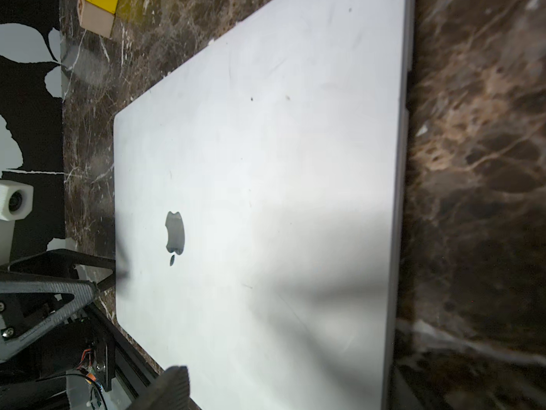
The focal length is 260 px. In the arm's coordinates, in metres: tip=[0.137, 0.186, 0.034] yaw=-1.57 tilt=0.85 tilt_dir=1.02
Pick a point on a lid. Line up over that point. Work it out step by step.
Lid: pixel (279, 191)
Spot straight below the gripper: (318, 356)
Offset right in the picture ~ -0.023 m
Offset up in the picture ~ 0.064 m
Picture right, in the arm's axes = (cos(yaw), sin(yaw)) = (cos(-1.57), sin(-1.57)) = (0.001, -1.000)
Picture up, in the arm's axes = (-sin(yaw), cos(yaw)) = (1.000, 0.001)
Move = offset right * picture right + offset up * picture up = -0.023 * (0.001, -1.000) + 0.064 * (1.000, 0.001) = (0.064, 0.023) m
Goal = tip + move = (0.137, 0.186) + (0.064, 0.023) = (0.201, 0.209) m
Length of the move = sqrt(0.064**2 + 0.023**2) = 0.068 m
Lined up to begin with (within 0.02 m)? 0.068 >= 0.02, so no
